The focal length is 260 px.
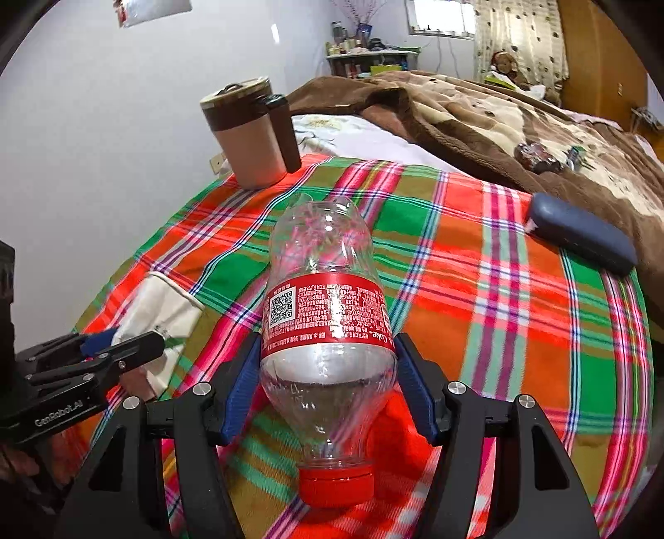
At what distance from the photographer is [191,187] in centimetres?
108.2

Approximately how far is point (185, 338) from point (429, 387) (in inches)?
6.49

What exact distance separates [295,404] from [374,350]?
0.034 m

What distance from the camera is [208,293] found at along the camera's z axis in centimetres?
19.1

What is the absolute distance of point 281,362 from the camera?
0.284ft

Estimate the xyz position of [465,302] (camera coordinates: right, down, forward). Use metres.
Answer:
(0.091, 0.018, 0.148)

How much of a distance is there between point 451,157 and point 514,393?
1.349ft

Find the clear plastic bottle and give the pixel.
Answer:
[328,290]

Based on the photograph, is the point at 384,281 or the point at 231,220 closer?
the point at 384,281

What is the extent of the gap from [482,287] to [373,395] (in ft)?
0.394

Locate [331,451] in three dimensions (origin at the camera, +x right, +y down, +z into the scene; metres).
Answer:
(0.002, 0.065, 0.078)

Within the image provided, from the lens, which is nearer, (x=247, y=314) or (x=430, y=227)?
(x=247, y=314)

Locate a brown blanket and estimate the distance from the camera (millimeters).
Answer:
[477,112], 569 millimeters

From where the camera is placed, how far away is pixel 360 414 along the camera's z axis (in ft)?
0.265

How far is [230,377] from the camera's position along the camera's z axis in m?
0.080

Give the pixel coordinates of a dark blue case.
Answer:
(581, 238)

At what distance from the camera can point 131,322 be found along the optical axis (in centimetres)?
13.6

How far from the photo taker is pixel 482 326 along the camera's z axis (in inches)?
5.31

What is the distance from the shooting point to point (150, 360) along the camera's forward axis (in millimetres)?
129

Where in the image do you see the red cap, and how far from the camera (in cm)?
(336,483), 6.9 cm

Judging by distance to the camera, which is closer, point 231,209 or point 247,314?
point 247,314
